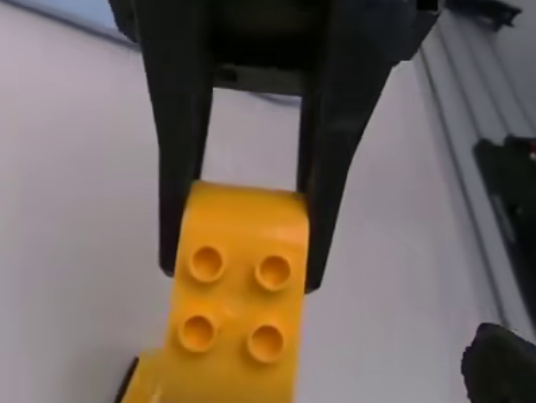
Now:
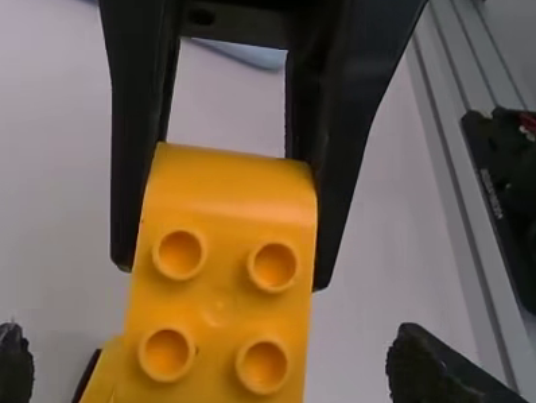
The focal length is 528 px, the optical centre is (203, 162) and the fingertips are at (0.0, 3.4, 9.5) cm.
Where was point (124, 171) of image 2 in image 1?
[168, 202]
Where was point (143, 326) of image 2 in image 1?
[181, 314]
